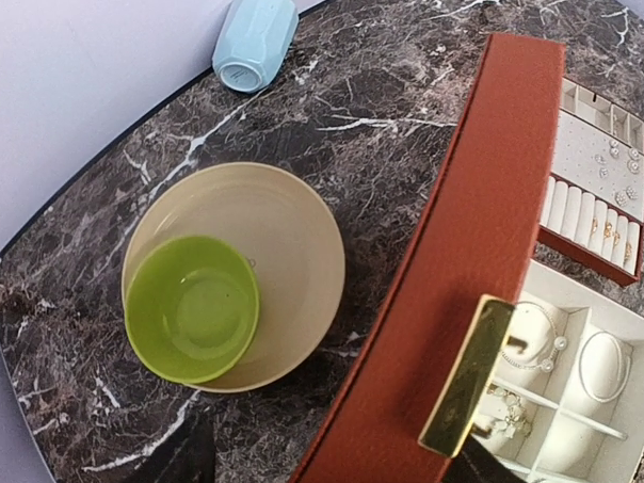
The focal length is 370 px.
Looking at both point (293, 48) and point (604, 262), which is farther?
point (293, 48)

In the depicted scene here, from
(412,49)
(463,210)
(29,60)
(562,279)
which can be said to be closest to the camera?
(463,210)

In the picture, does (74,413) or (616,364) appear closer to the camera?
(616,364)

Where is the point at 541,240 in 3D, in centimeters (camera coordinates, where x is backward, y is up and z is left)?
(-29.1, 0.1, -19.9)

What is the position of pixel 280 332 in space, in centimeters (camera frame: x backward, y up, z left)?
(-28.5, -7.2, 3.3)

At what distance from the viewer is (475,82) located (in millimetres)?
98

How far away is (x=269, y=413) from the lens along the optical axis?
272 mm

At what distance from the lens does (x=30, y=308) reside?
1.071 ft

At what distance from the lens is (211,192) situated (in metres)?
0.329

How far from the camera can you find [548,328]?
0.262 meters

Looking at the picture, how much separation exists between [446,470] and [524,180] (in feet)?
0.227

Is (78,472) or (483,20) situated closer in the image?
(78,472)

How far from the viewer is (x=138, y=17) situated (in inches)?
12.24

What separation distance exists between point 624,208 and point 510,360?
193 mm

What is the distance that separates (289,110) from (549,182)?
10.74 inches

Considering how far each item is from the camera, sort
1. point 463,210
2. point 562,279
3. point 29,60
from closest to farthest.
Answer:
point 463,210 → point 562,279 → point 29,60

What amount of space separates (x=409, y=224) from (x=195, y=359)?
0.699ft

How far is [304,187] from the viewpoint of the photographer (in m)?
0.305

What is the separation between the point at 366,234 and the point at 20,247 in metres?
0.426

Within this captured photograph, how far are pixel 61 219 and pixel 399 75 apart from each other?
0.432 m

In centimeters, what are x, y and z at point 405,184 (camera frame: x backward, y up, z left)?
(-32.9, 5.2, -7.7)

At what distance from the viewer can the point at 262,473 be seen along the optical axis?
0.832 feet

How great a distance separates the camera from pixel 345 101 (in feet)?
1.211
